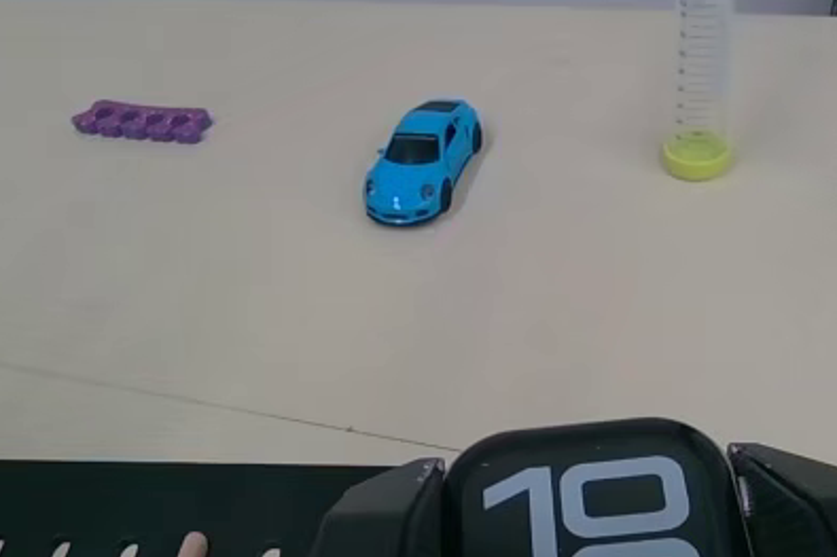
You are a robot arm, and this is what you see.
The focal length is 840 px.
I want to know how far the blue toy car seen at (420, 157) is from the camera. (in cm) ~44.1 cm.
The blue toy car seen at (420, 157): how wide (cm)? ~4.2 cm.
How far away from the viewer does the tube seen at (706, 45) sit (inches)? ~15.7 in.
